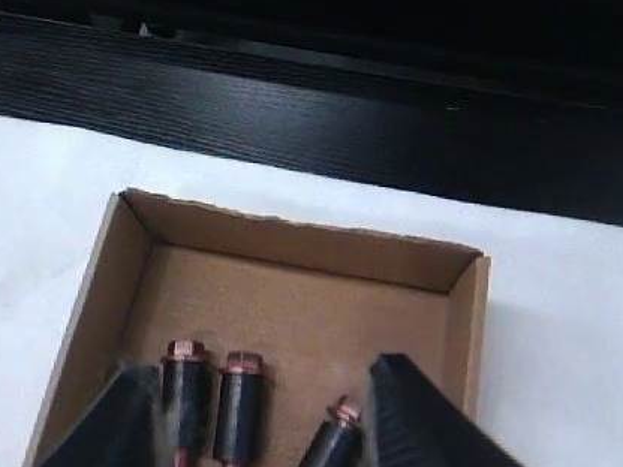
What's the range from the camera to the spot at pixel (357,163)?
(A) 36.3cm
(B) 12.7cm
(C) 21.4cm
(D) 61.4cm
(A) 36.3cm
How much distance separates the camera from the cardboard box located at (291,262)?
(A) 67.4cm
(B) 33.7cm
(B) 33.7cm
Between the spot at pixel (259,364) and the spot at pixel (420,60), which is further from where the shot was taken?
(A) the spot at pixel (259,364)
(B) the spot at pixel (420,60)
(B) the spot at pixel (420,60)
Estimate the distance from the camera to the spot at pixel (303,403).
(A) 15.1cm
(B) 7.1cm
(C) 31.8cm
(C) 31.8cm
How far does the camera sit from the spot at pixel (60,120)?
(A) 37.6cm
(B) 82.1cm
(A) 37.6cm
